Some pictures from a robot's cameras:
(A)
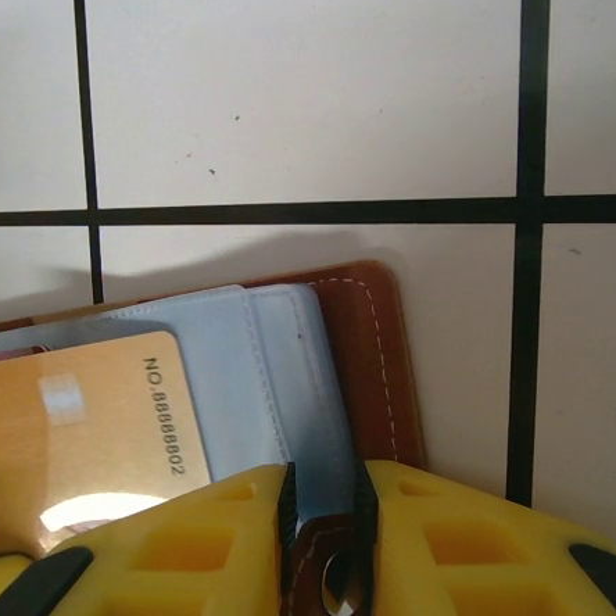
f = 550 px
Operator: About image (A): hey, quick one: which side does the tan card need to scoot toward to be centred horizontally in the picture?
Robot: right
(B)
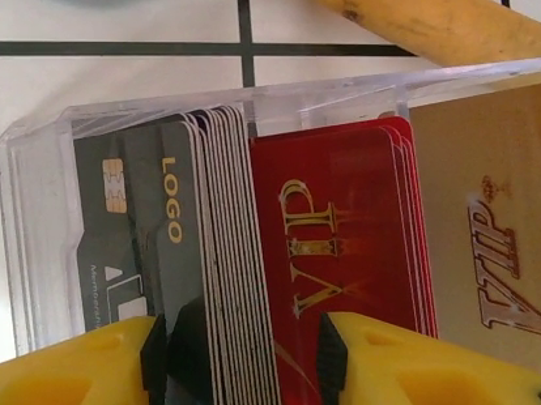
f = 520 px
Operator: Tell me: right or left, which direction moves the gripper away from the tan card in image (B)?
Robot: left
